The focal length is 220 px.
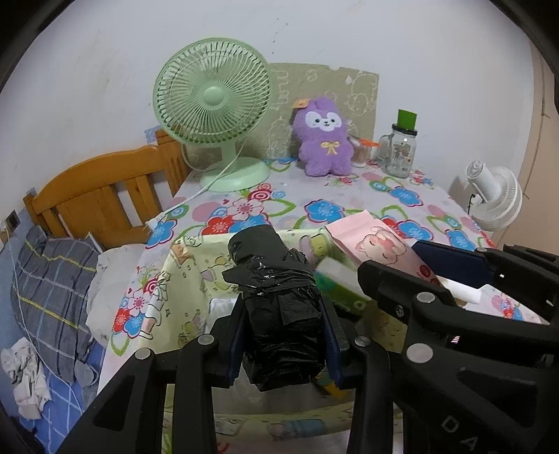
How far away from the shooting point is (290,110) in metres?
0.51

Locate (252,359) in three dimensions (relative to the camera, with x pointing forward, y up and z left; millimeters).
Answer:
(88, -53, 14)

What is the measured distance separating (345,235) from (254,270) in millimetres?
57

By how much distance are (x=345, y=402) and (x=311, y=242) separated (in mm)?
154

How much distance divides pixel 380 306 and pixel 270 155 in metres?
0.59

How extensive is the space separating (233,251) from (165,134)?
520 millimetres

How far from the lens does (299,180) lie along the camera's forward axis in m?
0.48

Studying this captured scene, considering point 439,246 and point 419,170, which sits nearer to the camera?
point 439,246

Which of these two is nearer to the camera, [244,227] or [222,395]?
[222,395]

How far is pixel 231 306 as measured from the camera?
0.753 feet

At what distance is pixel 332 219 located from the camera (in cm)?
36.4

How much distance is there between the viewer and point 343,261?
0.646ft

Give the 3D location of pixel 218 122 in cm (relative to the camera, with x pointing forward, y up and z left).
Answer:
(32.0, 21.2, 11.0)

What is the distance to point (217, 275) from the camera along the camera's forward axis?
0.21 metres

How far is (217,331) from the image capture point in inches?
3.48

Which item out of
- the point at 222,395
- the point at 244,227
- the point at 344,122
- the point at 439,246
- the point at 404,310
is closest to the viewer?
the point at 404,310

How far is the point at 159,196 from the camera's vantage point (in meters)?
0.62

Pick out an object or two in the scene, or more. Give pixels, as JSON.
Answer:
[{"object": "bed", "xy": [52, 279]}]
